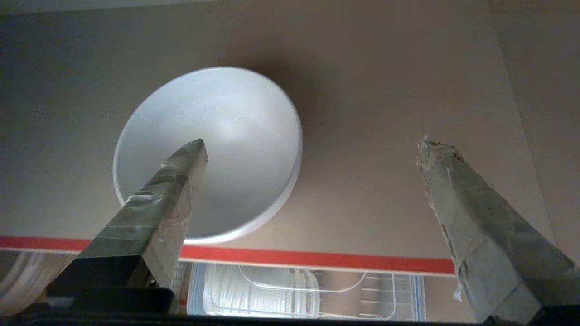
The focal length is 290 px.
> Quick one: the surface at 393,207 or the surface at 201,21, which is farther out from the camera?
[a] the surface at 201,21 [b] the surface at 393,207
a
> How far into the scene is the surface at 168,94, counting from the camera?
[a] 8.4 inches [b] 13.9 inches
a
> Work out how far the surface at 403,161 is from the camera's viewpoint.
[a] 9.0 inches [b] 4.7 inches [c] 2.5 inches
a
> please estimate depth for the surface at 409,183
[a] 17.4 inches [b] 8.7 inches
b
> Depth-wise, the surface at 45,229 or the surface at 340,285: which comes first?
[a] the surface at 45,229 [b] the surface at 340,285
a
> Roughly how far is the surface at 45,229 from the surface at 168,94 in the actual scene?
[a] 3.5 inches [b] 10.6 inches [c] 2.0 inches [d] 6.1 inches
d
